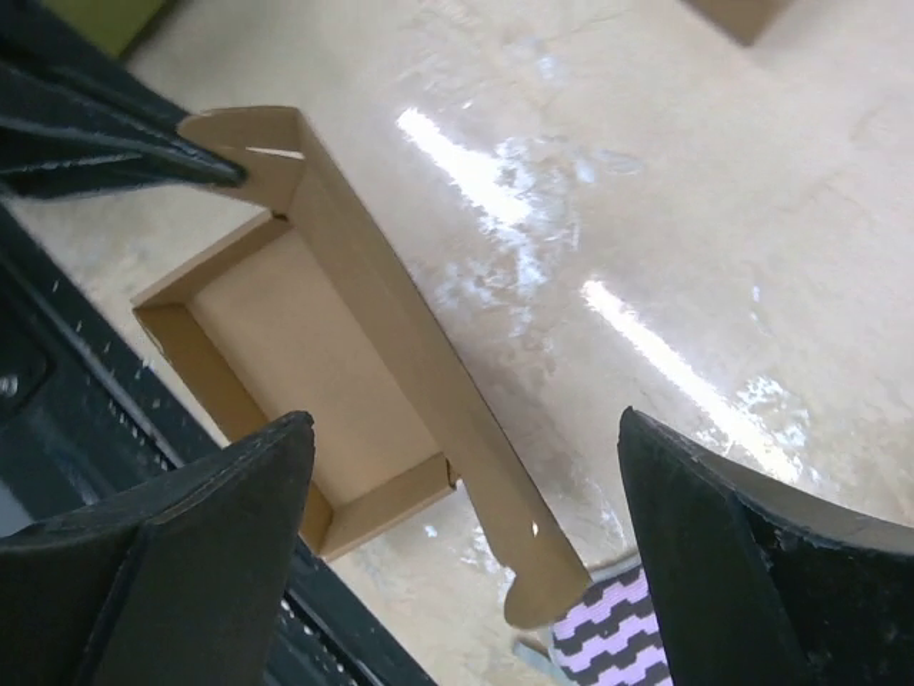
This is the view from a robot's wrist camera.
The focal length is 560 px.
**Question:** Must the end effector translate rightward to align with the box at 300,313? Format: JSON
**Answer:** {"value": false}

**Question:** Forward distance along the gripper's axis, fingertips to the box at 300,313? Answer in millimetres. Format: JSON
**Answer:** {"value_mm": 159}

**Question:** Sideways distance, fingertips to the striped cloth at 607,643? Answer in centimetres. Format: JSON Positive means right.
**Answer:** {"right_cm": 8.5}

